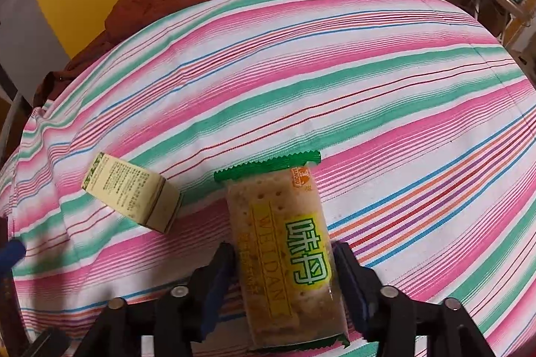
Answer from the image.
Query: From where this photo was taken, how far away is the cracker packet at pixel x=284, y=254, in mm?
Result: Approximately 103 millimeters.
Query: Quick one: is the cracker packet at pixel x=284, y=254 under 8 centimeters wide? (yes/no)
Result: Yes.
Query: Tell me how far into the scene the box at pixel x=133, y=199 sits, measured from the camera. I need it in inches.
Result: Approximately 4.2 inches.
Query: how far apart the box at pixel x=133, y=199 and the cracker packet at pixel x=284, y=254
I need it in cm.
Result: Approximately 8.8 centimeters.
